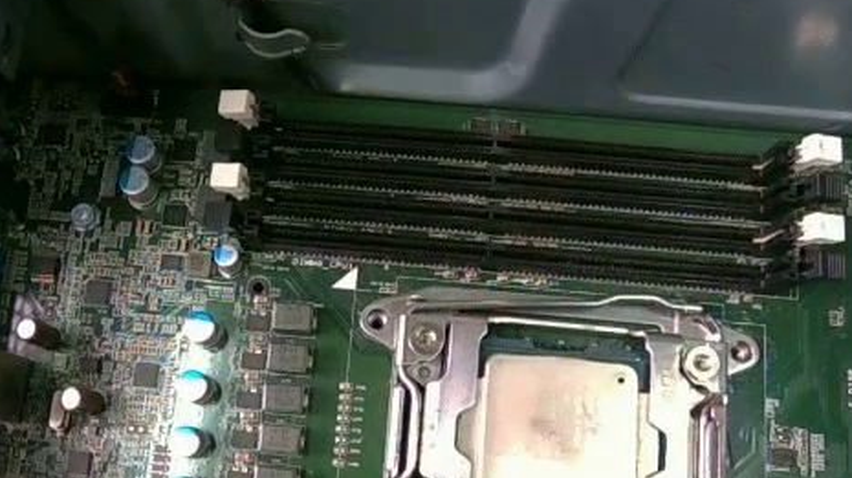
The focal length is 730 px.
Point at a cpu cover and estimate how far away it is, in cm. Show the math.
Pixel: (556, 319)
Edges: (385, 450), (726, 450)
Size in pixels = 726 − 385 = 341 px
True size ≈ 8.4 cm
Depth = focal length × true size ÷ size in pixels = 730 × 8.4 ÷ 341 = 18.0 cm
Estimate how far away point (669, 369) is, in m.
0.179
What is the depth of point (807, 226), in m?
0.175
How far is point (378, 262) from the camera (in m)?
0.193
